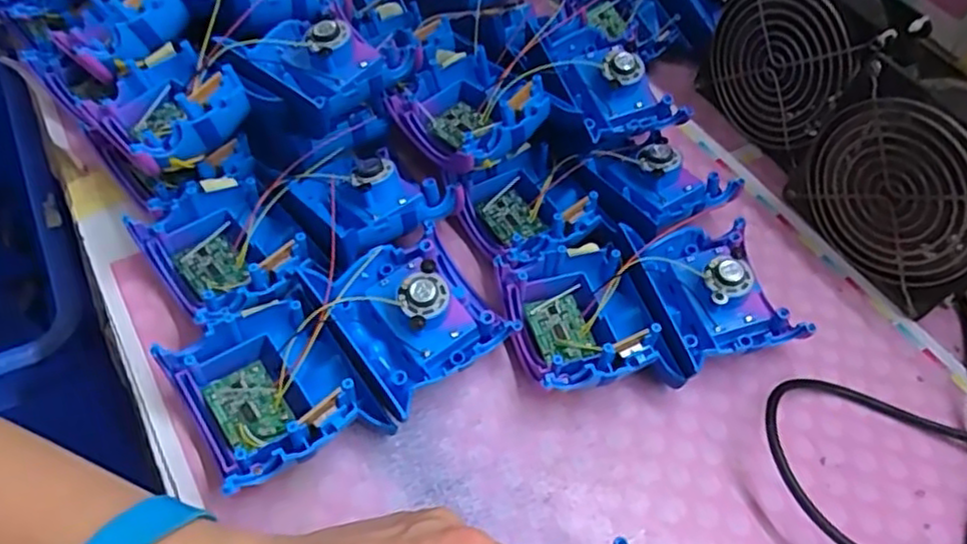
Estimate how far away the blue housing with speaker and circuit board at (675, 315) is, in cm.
38.4
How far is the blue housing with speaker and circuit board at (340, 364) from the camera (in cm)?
34.7
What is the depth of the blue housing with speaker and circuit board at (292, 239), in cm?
38.9
